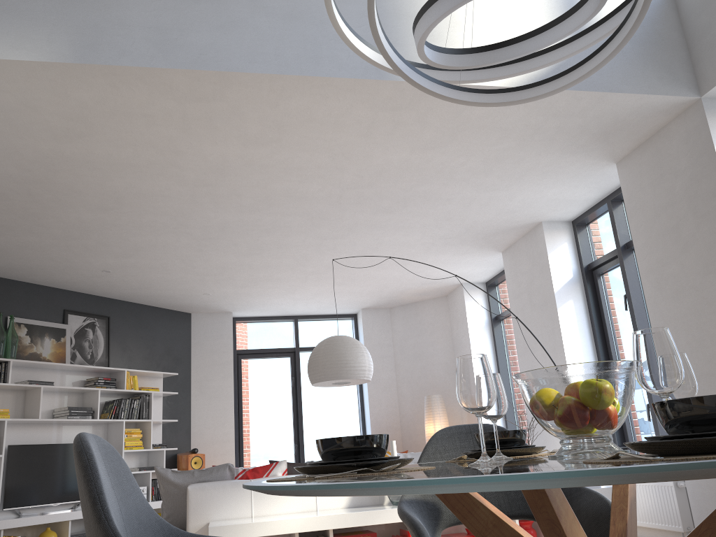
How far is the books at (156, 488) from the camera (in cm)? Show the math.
Edges: (156, 478), (156, 501)
True size: about 27.3 cm
Size in pixels = 501 - 478 = 23 px
Focal length: about 620 px
Distance from the camera = focal length * true size / size in pixels = 620 * 27.3 / 23 = 735.9 cm
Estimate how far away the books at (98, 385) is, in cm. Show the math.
Edges: (84, 384), (116, 386)
True size: about 37.3 cm
Size in pixels = sqrt((116 - 84)^2 + (386 - 384)^2) = 32 px
Distance from the camera = focal length * true size / size in pixels = 620 * 37.3 / 32 = 722.7 cm
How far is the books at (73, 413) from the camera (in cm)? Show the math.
Edges: (52, 412), (93, 412)
True size: about 46.3 cm
Size in pixels = 93 - 52 = 41 px
Distance from the camera = focal length * true size / size in pixels = 620 * 46.3 / 41 = 700.1 cm
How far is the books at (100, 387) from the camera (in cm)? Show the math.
Edges: (85, 386), (116, 387)
True size: about 36.5 cm
Size in pixels = sqrt((116 - 85)^2 + (387 - 386)^2) = 31 px
Distance from the camera = focal length * true size / size in pixels = 620 * 36.5 / 31 = 730.0 cm
